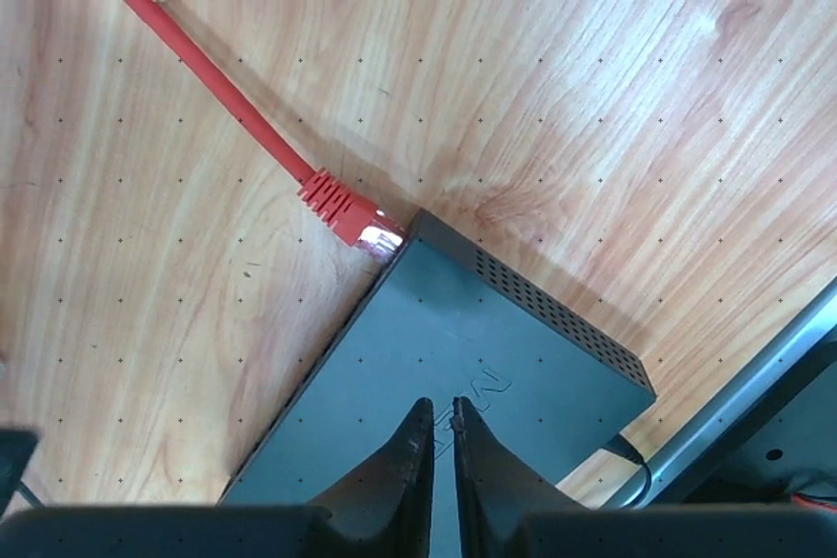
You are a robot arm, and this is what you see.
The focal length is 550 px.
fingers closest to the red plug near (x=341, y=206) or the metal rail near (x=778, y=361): red plug
